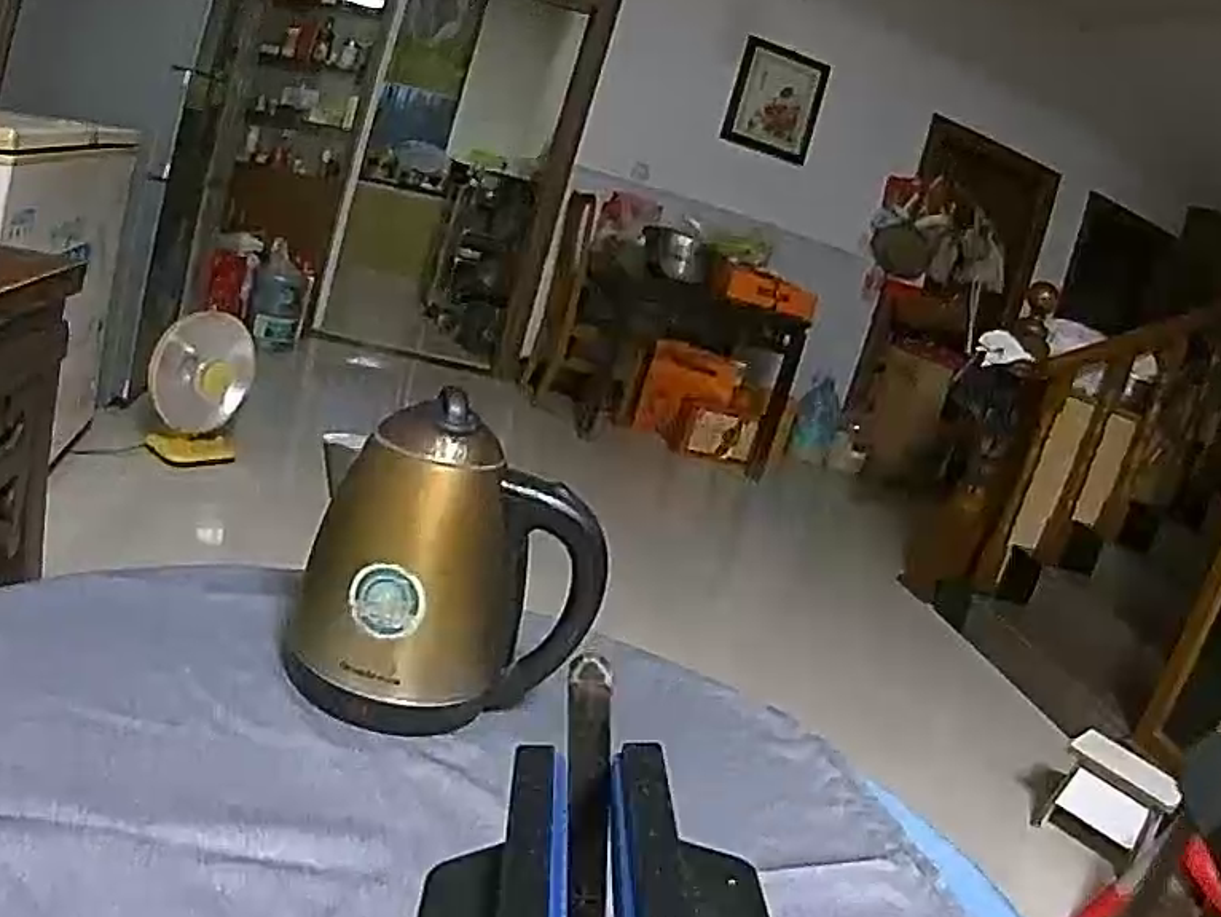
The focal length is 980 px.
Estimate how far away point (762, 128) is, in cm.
462.0
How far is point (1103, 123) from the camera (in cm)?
476.7
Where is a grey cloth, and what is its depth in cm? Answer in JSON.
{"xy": [15, 861], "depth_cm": 43.7}
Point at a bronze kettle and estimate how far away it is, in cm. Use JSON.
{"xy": [420, 574], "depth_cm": 65.0}
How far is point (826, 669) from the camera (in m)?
2.553
